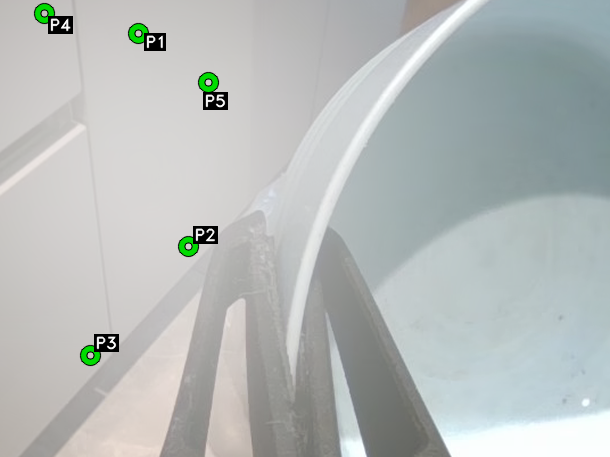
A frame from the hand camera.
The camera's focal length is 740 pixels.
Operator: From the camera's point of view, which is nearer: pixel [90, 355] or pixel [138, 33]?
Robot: pixel [138, 33]
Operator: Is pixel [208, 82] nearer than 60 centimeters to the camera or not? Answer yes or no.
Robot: no
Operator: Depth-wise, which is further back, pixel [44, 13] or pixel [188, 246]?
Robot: pixel [188, 246]
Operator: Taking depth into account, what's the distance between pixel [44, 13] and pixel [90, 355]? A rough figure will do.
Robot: 39 centimeters
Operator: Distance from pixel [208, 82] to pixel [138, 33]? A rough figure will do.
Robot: 16 centimeters
